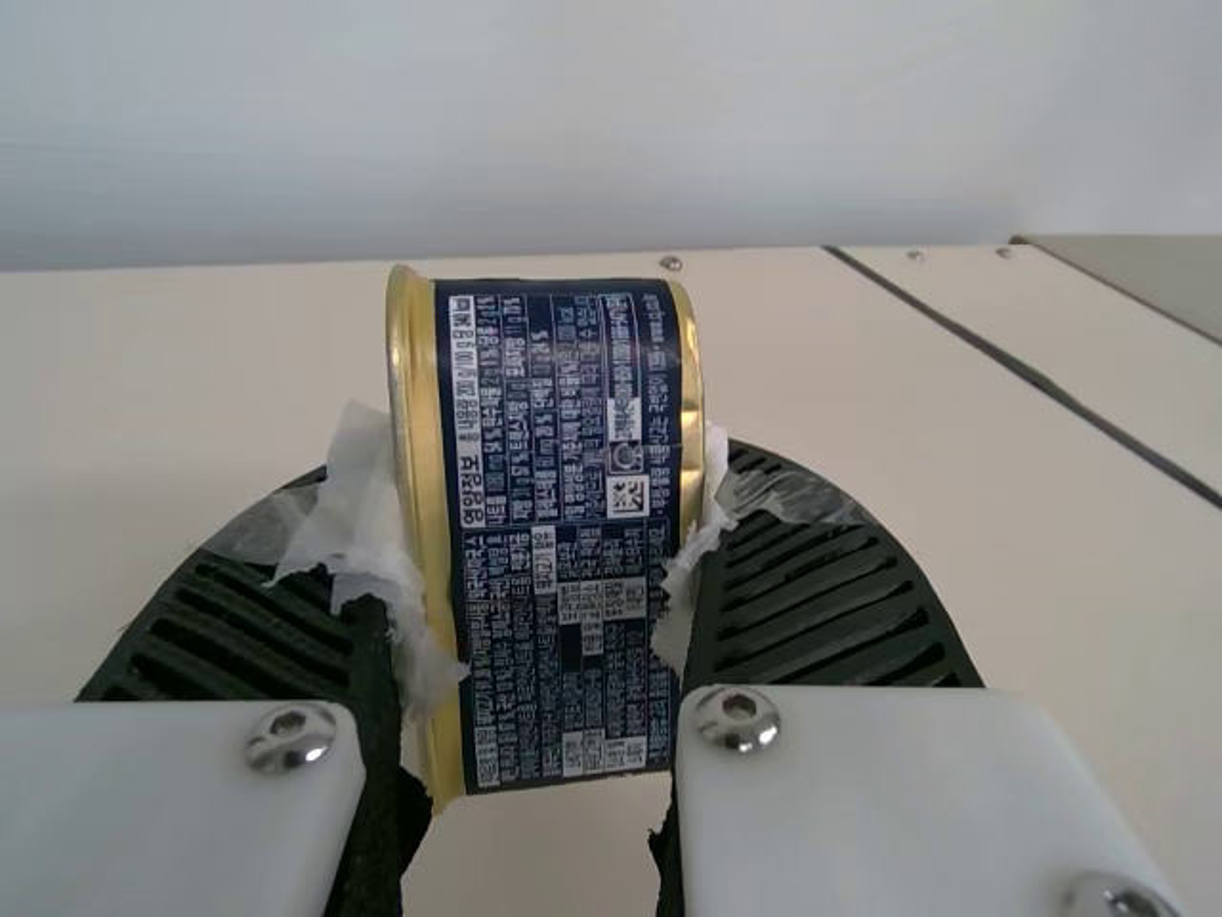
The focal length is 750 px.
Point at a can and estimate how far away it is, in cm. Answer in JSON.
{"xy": [548, 396], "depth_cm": 10.5}
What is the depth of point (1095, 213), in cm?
76.2
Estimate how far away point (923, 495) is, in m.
0.326
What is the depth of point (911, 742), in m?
0.066
